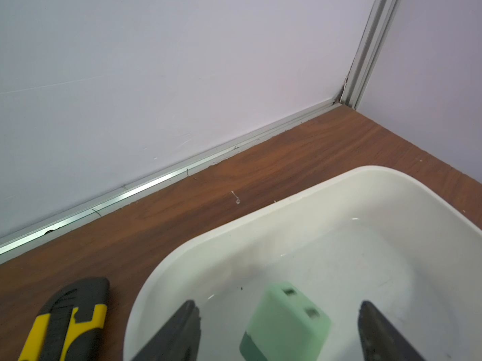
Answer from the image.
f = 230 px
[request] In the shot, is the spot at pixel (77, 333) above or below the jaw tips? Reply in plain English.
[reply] In the shot, the spot at pixel (77, 333) is below the jaw tips.
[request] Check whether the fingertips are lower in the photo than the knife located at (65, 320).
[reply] No.
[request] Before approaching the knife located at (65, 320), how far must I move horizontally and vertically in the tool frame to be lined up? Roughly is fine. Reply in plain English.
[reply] To line the gripper up with the knife located at (65, 320) in its own frame, it should move 13 centimeters left and 5 centimeters down.
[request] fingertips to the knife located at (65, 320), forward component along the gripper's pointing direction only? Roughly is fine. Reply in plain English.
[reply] 3 centimeters from the fingertips.
